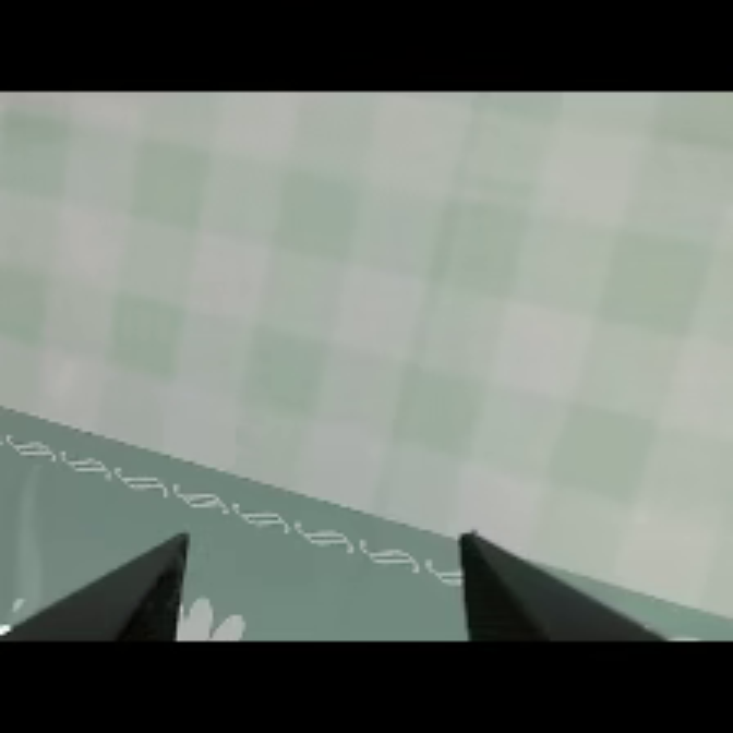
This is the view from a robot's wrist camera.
1. Work out how far point (440,168) is from the camera's viewpoint. Give it in centimeters.
about 35.5 cm
2. What's the camera depth reading for point (590,492) in centimeters?
about 35.7 cm
3. Point (502,322) is how far from the camera in centimeters?
about 35.6 cm
4. As seen in the photo, which lies farther from the camera: point (711,436) or point (188,397)?
point (188,397)
